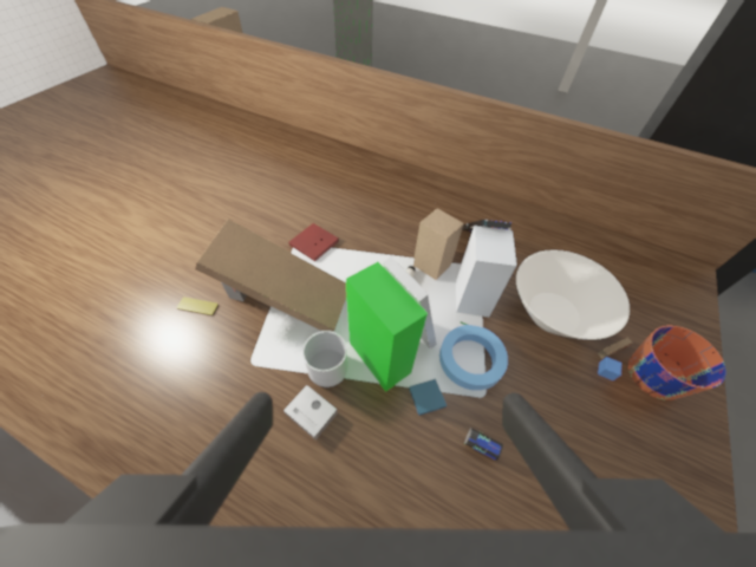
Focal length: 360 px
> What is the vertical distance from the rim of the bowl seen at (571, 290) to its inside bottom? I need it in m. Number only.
0.072
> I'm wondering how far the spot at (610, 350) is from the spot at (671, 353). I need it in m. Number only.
0.111
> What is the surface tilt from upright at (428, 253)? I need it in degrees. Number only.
0
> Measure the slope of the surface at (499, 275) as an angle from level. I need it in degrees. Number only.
90
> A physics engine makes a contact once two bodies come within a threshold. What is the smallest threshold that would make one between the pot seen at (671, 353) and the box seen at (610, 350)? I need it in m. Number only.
0.012
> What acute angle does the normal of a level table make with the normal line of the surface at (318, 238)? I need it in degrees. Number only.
0
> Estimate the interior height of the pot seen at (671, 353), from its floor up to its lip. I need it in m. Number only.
0.070
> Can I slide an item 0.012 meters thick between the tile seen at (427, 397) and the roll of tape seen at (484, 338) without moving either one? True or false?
true
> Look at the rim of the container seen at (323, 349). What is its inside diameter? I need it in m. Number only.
0.067
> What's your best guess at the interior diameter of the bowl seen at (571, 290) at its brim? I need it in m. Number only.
0.191
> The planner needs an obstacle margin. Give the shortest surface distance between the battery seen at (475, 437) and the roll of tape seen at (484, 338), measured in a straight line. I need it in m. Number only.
0.067
